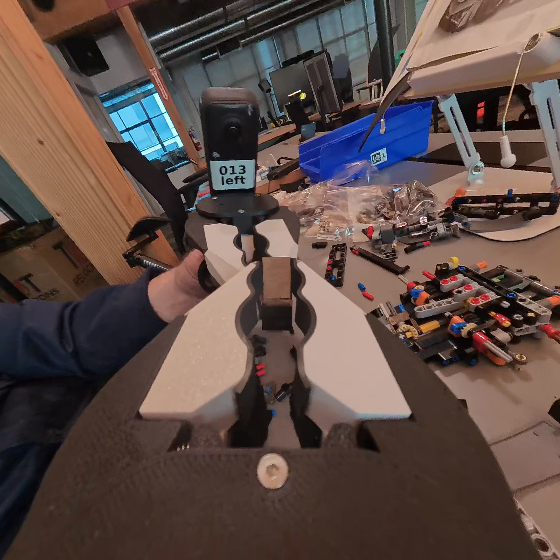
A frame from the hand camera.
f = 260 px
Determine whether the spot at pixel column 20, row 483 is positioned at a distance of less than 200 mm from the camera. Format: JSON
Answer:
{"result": false}
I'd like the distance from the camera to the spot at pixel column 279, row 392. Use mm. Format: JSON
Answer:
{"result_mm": 231}
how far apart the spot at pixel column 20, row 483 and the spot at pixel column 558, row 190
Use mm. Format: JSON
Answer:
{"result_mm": 652}
